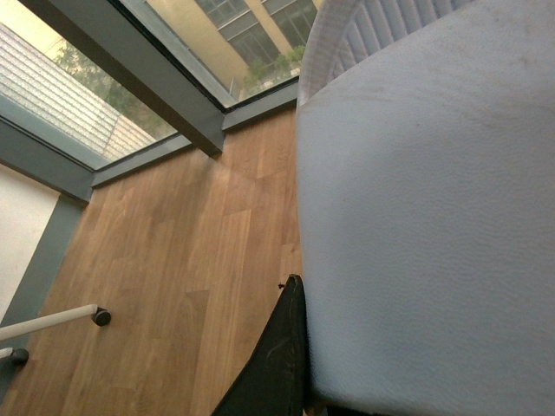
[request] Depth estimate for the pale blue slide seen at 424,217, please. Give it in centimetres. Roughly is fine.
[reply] 7 centimetres
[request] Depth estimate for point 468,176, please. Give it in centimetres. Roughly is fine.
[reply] 7 centimetres
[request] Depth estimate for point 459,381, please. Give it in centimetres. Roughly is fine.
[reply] 6 centimetres
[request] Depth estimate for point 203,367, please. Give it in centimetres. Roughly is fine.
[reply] 77 centimetres
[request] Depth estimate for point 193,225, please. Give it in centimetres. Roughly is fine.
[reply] 105 centimetres
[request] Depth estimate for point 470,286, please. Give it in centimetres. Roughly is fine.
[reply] 6 centimetres
